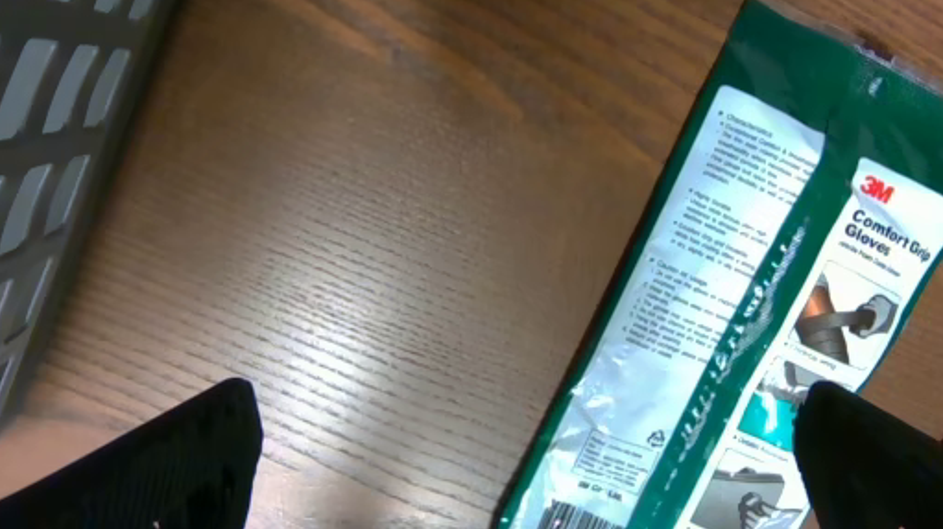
Along the tool axis, the long green pack at (827, 172) sits beyond the tool tip by one hundred sixty-two millimetres.
